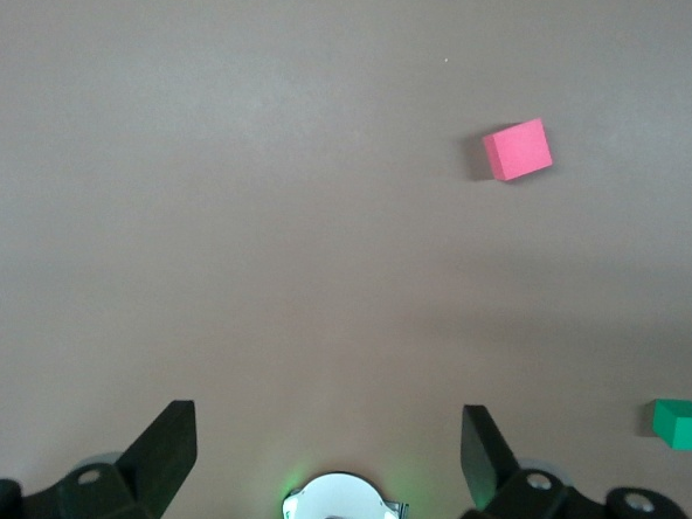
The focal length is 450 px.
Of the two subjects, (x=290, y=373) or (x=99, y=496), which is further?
(x=290, y=373)

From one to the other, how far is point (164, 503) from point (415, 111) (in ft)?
1.861

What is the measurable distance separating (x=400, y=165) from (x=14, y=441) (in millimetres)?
789

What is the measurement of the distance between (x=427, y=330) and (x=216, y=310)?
1.044ft

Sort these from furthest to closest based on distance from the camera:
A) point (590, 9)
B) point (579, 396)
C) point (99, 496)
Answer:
point (579, 396), point (590, 9), point (99, 496)

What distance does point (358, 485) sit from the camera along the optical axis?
0.711 meters

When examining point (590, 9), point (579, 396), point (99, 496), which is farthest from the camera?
point (579, 396)

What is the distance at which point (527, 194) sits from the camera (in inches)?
24.10

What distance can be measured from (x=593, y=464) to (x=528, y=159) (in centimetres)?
48.4

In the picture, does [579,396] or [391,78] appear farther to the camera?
[579,396]

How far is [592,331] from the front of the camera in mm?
640

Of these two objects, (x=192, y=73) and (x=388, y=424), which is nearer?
(x=192, y=73)

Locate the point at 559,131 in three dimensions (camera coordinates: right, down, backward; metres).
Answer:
(0.284, -0.170, -0.592)

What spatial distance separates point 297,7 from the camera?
0.596 meters

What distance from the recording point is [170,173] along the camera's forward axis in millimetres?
658

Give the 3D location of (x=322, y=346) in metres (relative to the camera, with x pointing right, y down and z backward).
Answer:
(-0.036, 0.132, -0.688)

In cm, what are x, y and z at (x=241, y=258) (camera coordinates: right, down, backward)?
(-15.4, -0.1, -67.3)

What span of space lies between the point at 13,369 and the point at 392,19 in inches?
31.44

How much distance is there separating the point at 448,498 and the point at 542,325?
32.0cm

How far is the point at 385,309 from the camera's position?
66.6 cm

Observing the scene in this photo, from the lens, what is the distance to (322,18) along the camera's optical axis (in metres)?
0.595

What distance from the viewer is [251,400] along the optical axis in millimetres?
718

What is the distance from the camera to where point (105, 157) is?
663 millimetres
